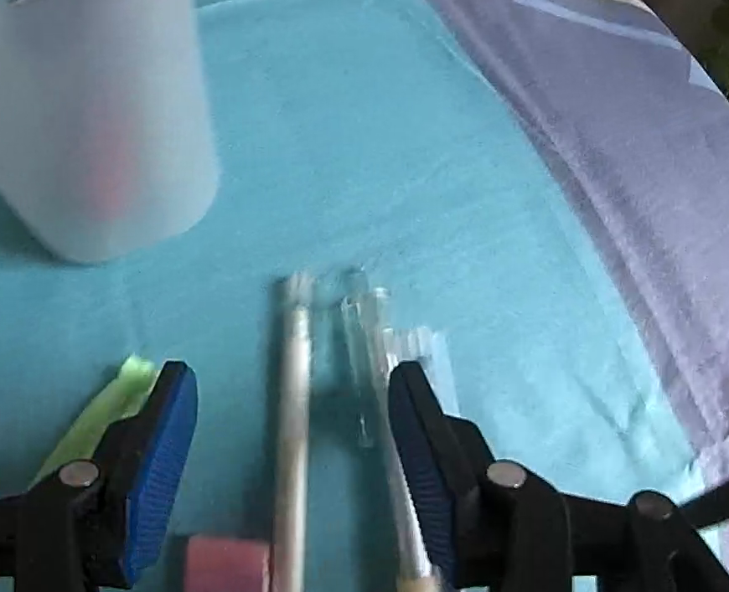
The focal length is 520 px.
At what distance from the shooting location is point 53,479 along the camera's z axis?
0.071 meters

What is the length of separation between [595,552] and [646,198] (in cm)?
15.1

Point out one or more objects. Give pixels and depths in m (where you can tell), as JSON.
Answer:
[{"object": "green highlighter", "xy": [95, 429]}, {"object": "cloth", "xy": [380, 162], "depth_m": 0.169}, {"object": "clear pen", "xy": [400, 504]}, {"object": "frosted pen cup", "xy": [78, 93], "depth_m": 0.085}, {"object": "white pen", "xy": [291, 470], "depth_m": 0.123}]

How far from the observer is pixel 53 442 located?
0.394ft

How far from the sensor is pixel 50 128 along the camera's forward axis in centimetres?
8.9

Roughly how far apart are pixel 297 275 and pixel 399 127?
0.224 feet

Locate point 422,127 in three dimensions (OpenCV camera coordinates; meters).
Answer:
(0.022, -0.060, 0.177)

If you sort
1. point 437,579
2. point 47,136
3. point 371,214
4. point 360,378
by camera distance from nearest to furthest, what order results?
point 47,136
point 437,579
point 360,378
point 371,214

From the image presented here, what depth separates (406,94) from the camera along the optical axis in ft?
0.600

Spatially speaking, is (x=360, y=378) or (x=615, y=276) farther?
(x=615, y=276)

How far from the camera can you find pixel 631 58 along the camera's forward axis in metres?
0.214

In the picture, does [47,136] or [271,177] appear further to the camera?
[271,177]

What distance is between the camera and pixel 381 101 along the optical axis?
180 mm

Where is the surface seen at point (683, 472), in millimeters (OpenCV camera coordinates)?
(104, 58, 135)

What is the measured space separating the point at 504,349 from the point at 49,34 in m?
0.138

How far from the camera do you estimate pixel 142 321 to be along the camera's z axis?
0.452 feet

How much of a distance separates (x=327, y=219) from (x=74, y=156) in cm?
7.9

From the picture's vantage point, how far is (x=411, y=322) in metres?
0.147
